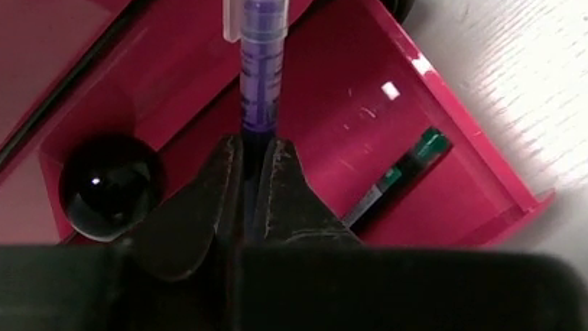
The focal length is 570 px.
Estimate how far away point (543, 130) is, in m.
0.192
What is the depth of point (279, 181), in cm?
11.0
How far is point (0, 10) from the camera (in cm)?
10.1
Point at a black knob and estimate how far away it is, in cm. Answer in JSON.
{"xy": [111, 179], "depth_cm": 15.5}
